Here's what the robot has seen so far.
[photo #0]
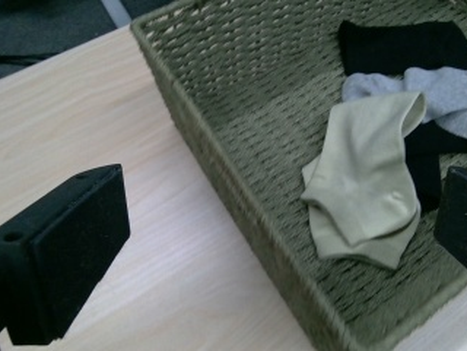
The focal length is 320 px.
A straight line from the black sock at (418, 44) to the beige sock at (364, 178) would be 202 mm long.
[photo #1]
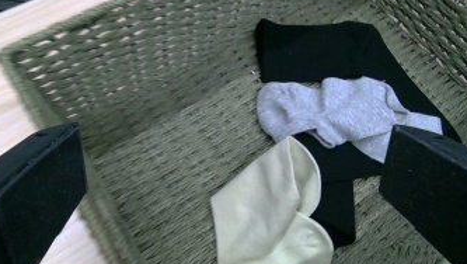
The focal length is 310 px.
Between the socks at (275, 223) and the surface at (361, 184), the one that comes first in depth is the socks at (275, 223).
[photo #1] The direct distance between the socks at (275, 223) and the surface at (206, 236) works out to 60 mm.
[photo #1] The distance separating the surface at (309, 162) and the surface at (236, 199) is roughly 66 mm.
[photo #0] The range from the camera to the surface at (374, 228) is 253 mm.
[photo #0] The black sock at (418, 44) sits 342 mm from the camera.
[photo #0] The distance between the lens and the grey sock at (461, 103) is 279 mm.
